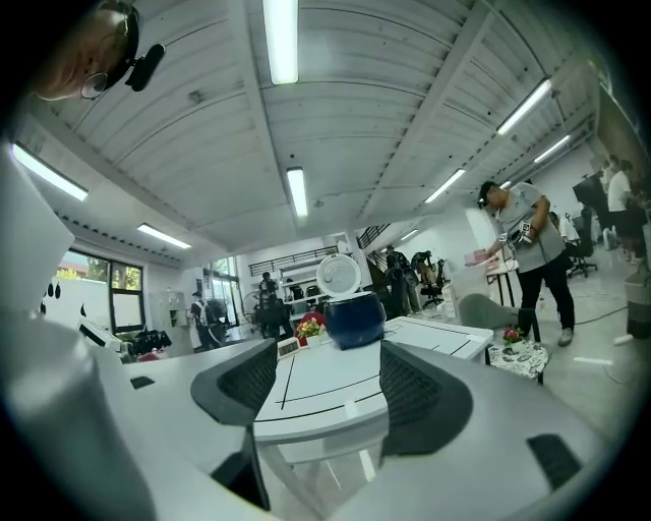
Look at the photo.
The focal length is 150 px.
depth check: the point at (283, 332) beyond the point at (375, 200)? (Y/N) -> N.
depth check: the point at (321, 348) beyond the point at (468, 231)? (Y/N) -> N.
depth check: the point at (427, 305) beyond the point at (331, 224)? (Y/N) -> N.
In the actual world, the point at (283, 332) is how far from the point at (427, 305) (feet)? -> Straight line: 11.1 ft.
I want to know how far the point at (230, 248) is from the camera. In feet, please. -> The depth is 12.4 ft.
